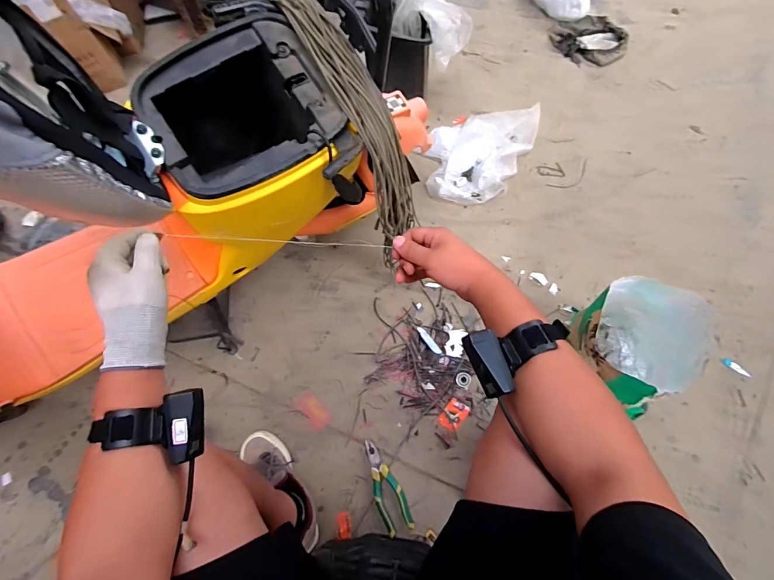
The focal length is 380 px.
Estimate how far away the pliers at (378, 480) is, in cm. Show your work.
Opposite edges: (365, 441), (395, 534)
Actual size parallel to the image plane ≈ 21.3 cm
Size in pixels = √((395 - 365)² + (534 - 441)²) = 98 px
Distance = focal length · actual size / size in pixels = 380 · 21.3 / 98 = 82.6 cm
